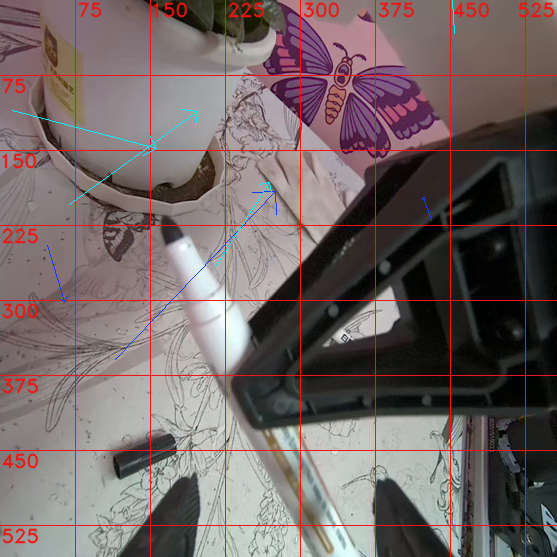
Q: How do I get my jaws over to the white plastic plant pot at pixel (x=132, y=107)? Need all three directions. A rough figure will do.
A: 10 cm to the left, 9 cm up and 21 cm forward to get there.
